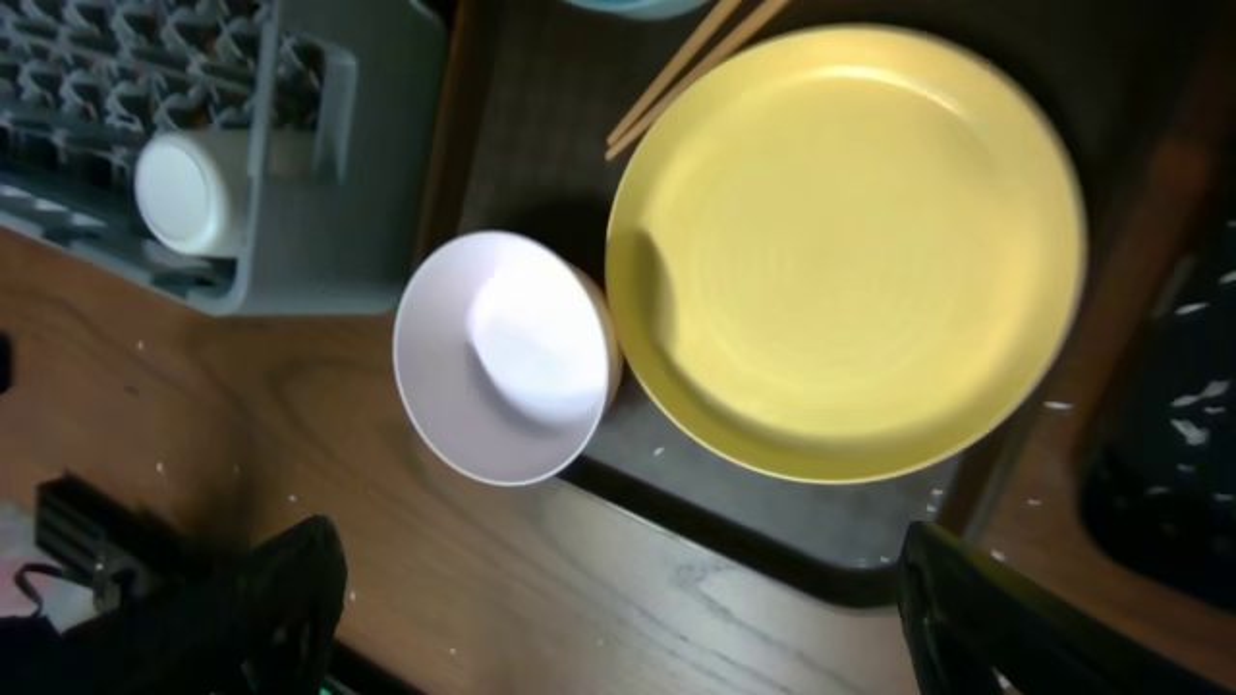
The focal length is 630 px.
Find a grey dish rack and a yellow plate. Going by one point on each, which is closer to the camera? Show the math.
Grey dish rack: at (122, 70), depth ≈ 42.3 cm
Yellow plate: at (846, 253), depth ≈ 26.9 cm
Compare the depths: 26.9 < 42.3
Closer: yellow plate
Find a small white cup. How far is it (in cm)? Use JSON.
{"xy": [190, 176], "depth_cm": 28.1}
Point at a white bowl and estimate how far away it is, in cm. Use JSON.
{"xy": [508, 360], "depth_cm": 34.2}
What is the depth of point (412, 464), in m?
0.385
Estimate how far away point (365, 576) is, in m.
0.411
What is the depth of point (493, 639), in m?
0.375
